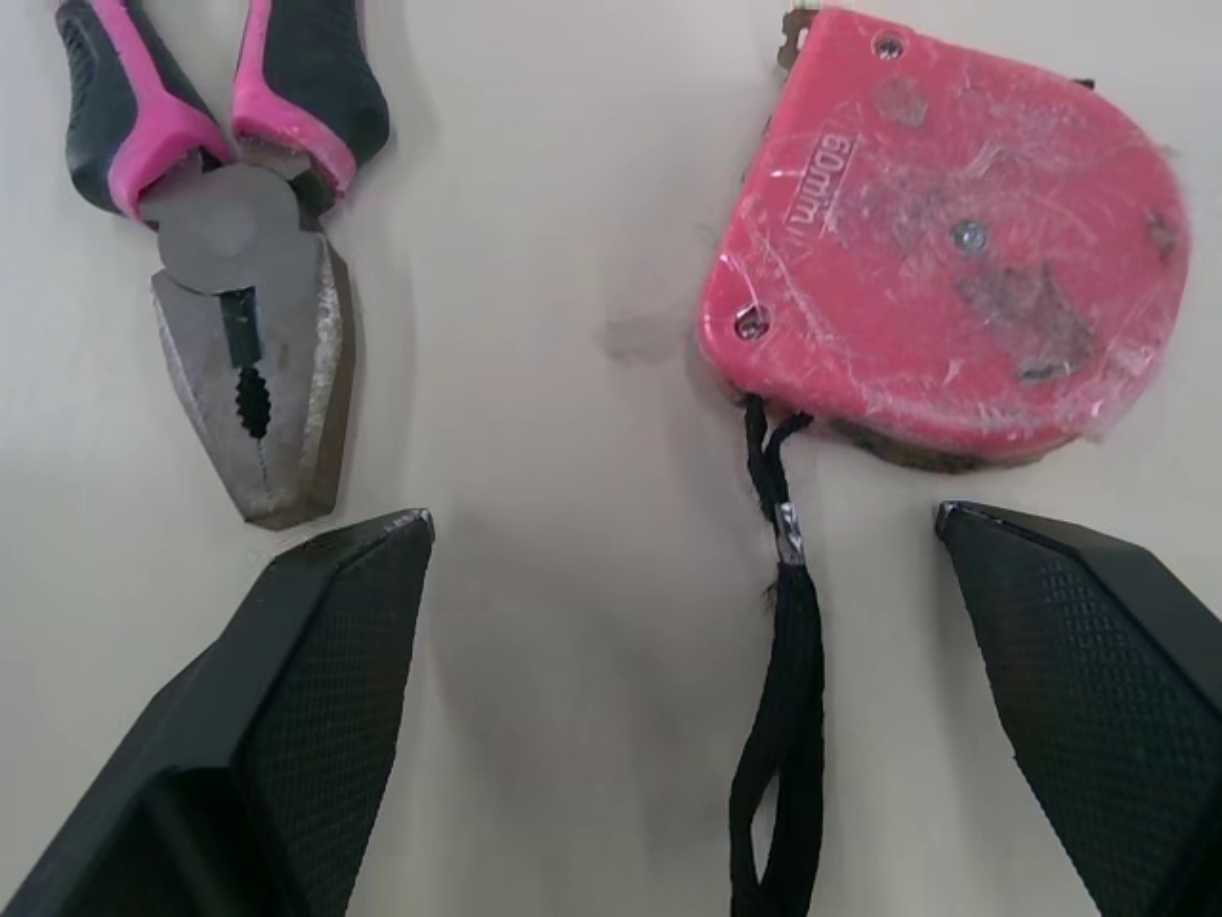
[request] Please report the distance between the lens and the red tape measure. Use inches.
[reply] 3.8 inches.
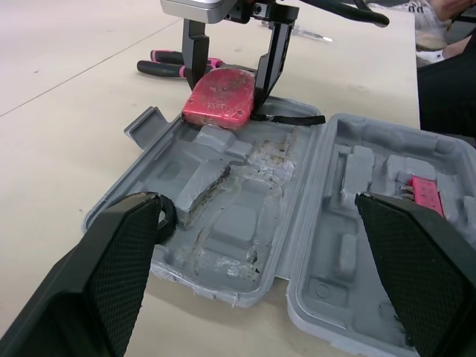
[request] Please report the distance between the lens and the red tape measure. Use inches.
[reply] 10.3 inches.
